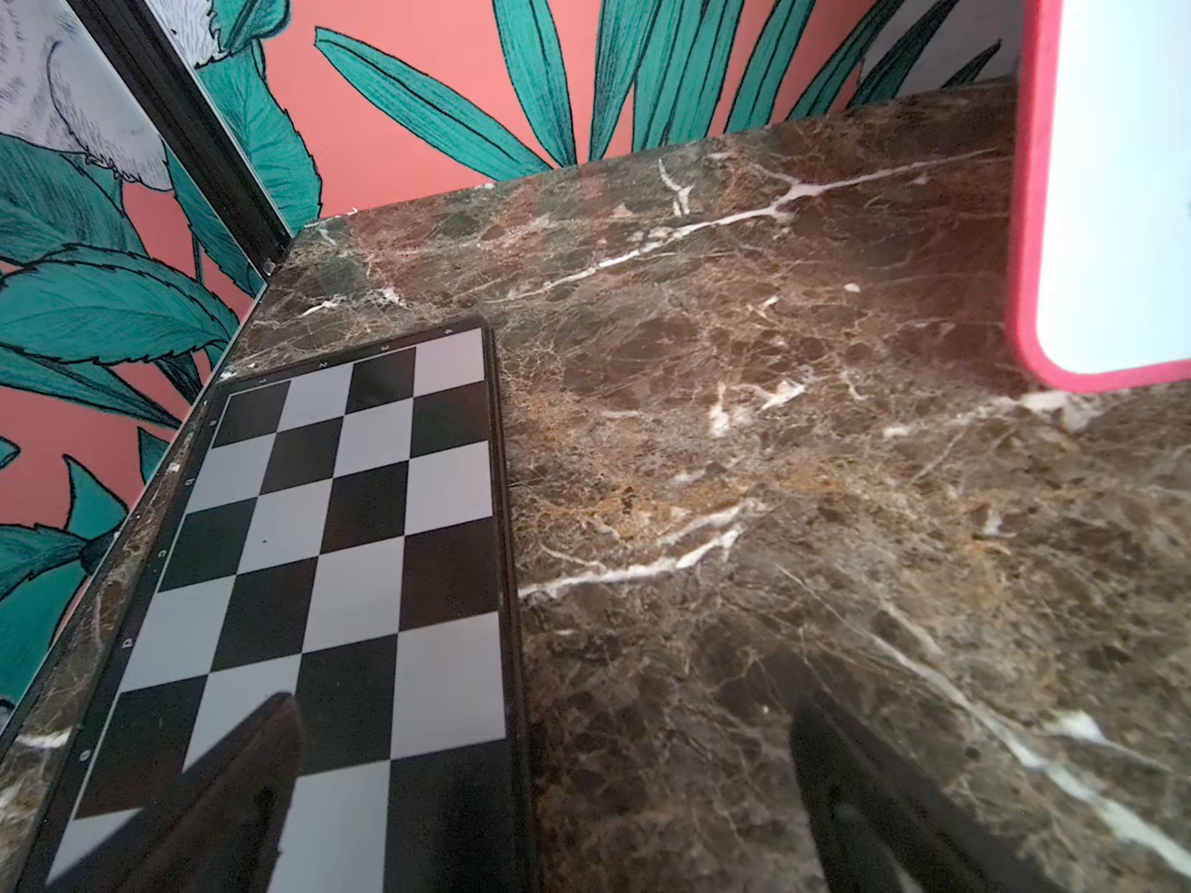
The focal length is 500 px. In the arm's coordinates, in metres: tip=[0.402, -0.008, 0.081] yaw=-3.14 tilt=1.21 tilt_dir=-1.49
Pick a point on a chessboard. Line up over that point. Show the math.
Chessboard: at (326, 584)
Spot straight below the gripper: (594, 784)
Offset right in the image ≈ -0.084 m
Offset up in the image ≈ 0.052 m
Image right, in the arm's axes = (cos(yaw), sin(yaw)) = (cos(-3.14), sin(-3.14)) = (-1.000, -0.002)
Image up, in the arm's axes = (-sin(yaw), cos(yaw)) = (0.002, -1.000)
Move = offset right × image right + offset up × image up = -0.084 × (-1.000, -0.002) + 0.052 × (0.002, -1.000) = (0.084, -0.052) m
Goal = tip + move = (0.402, -0.008) + (0.084, -0.052) = (0.486, -0.060) m
Length of the move = √(0.084² + (-0.052)²) = 0.099 m
Lined up to begin with (within 0.02 m)? 0.099 ≥ 0.02, so no
